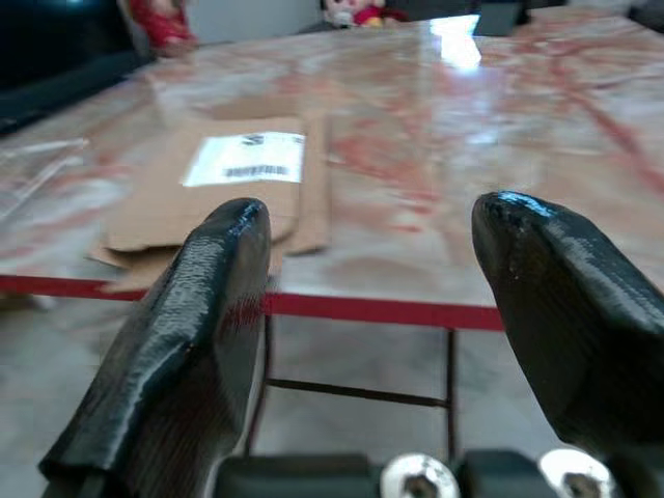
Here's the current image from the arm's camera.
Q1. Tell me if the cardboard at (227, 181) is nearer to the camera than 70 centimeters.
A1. yes

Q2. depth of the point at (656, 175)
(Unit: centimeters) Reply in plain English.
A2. The estimated depth of the point at (656, 175) from the camera is 28.0 centimeters.

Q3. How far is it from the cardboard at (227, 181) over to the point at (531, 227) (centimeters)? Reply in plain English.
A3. distance from the cardboard at (227, 181) to the point at (531, 227) is roughly 28.6 centimeters

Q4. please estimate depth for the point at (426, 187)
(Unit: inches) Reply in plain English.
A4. The point at (426, 187) lies at roughly 12.1 inches from the camera.

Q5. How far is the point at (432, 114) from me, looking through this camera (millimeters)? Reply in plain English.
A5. The estimated depth of the point at (432, 114) from the camera is 403 millimeters.

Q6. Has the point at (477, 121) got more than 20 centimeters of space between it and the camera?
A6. yes

